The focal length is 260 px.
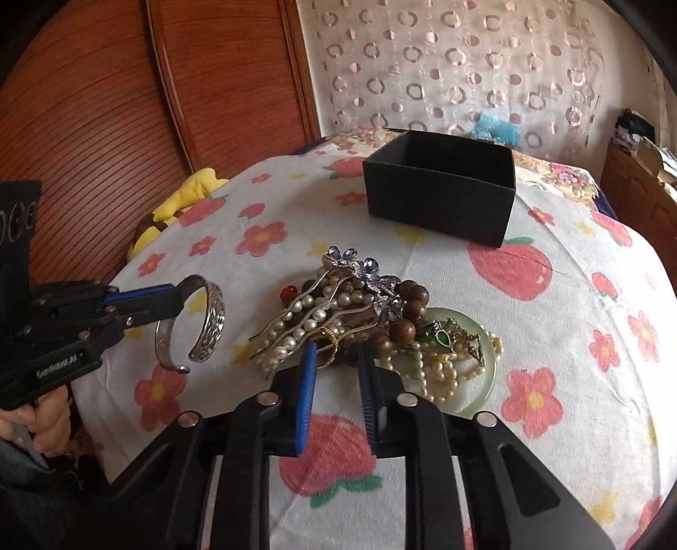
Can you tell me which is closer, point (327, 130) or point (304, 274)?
point (304, 274)

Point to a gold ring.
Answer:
(330, 336)

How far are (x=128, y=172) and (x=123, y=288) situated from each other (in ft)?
2.005

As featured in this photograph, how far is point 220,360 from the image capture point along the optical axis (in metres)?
0.155

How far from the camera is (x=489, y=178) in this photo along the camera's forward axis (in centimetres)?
23.8

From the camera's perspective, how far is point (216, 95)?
2.263 ft

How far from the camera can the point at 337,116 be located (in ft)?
6.329

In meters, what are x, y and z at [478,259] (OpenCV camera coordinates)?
(0.111, -0.020, 0.183)

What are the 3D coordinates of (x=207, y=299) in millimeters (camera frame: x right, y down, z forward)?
(-65, 7, 120)

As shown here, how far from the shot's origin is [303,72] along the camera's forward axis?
3.249ft

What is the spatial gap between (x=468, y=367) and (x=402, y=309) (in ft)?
0.168

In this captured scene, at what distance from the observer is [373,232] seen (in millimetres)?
224

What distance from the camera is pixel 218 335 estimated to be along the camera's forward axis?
4.57 inches

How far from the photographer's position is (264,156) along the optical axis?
40.00 inches

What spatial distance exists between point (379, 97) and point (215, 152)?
1.533 metres

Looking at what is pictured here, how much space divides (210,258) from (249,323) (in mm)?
105

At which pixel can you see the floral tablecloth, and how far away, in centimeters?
[550, 321], 13.4 centimeters

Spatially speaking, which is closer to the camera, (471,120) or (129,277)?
(129,277)

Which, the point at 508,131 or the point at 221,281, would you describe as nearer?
the point at 221,281
